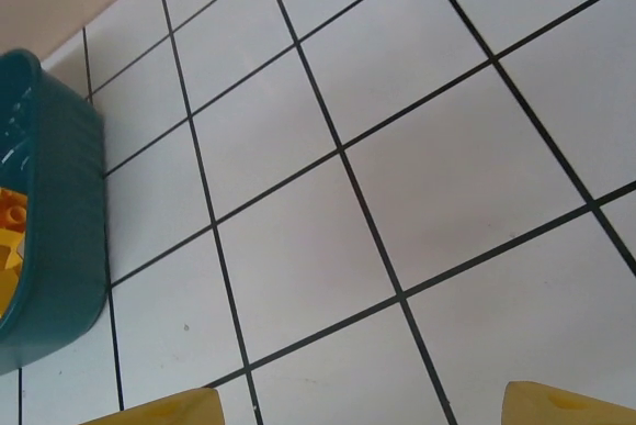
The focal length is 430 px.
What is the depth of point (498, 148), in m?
0.22
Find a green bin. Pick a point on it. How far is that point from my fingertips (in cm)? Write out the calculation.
Where the fingertips would meet: at (360, 408), depth ≈ 9.3 cm
Green bin: at (52, 149), depth ≈ 29.9 cm
Ahead = object depth − fingertip depth = 29.9 − 9.3 = 20.6 cm
Right of the fingertips ≈ -21.0 cm
Down from the fingertips ≈ -10.3 cm
Straight-line distance = √(ahead² + right² + down²) = √(20.6² + (-21.0)² + (-10.3)²) = 31.2 cm
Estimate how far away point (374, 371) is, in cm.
21.8
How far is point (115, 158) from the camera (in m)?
0.35
